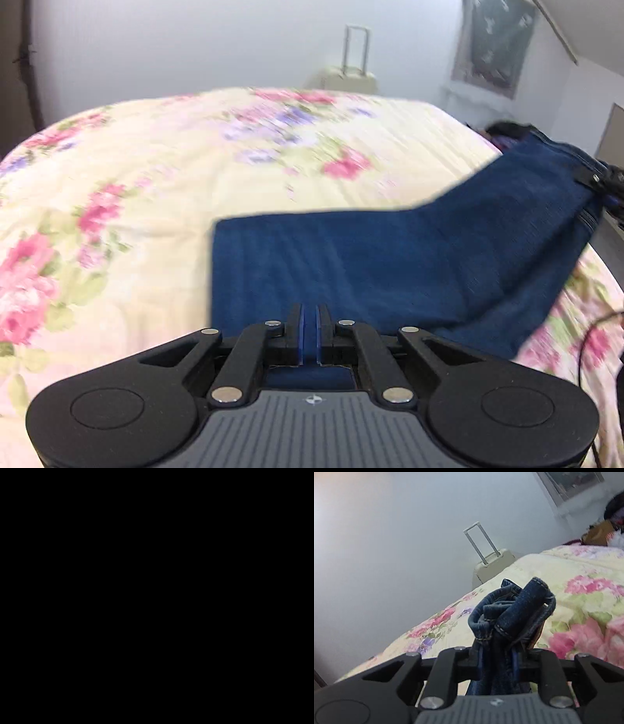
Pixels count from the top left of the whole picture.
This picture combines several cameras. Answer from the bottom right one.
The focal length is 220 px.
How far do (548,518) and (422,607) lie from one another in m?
1.585

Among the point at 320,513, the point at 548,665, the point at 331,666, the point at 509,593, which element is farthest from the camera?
the point at 331,666

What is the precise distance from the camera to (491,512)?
2023 millimetres

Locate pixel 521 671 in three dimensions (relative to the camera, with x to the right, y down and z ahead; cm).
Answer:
(2.2, 3.2, 9.0)

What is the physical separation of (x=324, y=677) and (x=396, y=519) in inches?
85.55

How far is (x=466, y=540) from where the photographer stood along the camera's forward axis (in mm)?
2062

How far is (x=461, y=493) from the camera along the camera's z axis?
196.3 cm

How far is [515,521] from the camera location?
2057mm

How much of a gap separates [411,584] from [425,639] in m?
1.371

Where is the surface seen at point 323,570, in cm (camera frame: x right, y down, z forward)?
(-162.3, -27.2, 201.9)

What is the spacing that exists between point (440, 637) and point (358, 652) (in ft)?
6.405

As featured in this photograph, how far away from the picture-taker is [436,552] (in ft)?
6.791

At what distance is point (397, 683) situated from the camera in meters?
0.069

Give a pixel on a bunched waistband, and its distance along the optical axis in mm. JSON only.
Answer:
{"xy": [515, 613], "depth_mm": 112}

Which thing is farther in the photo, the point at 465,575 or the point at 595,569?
the point at 465,575

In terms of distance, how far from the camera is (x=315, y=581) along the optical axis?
2.036 m

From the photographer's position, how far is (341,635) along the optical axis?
2176 mm

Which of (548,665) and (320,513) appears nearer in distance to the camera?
(548,665)
